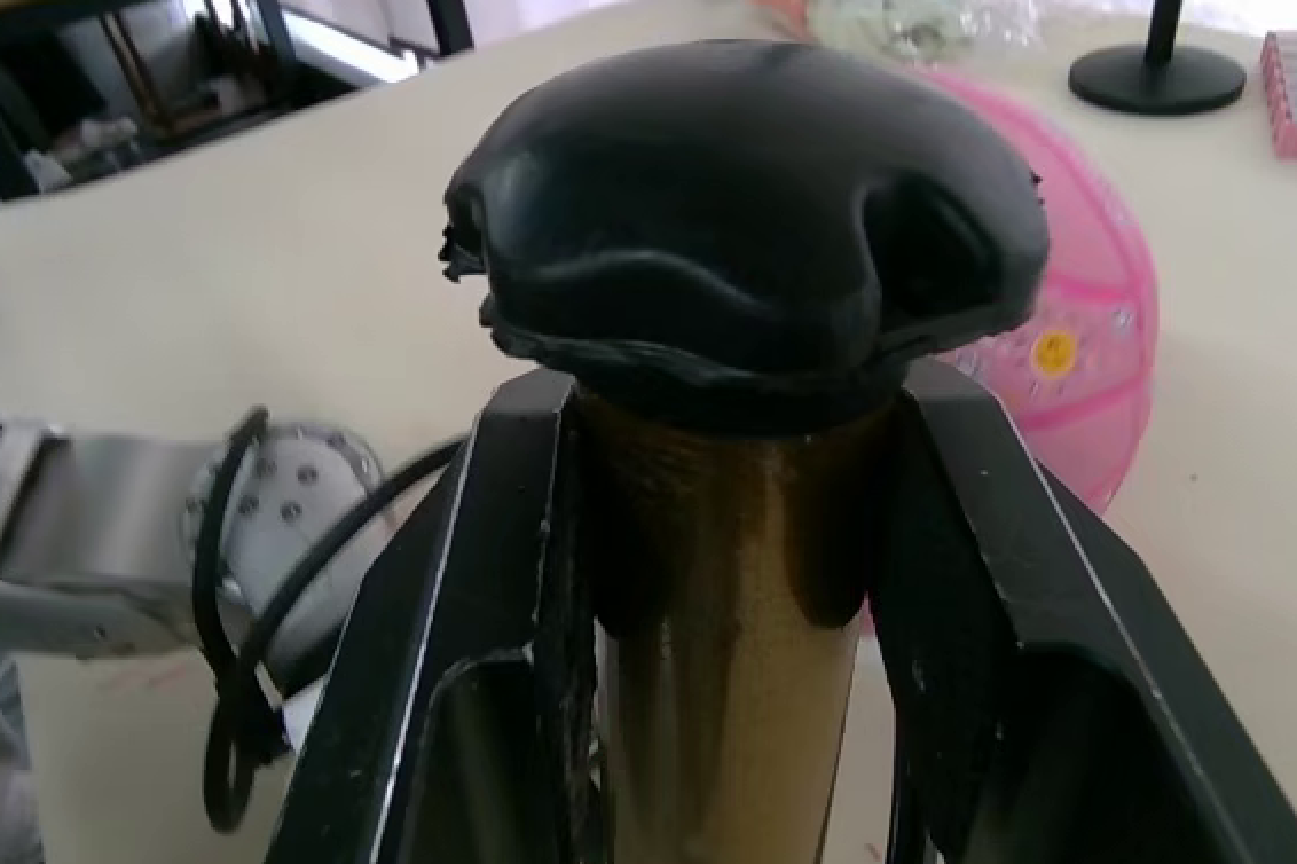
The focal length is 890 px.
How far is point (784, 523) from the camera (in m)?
0.073
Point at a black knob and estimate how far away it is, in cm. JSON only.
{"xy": [725, 232], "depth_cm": 5.8}
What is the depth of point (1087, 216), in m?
0.225
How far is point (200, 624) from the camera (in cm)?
23.6
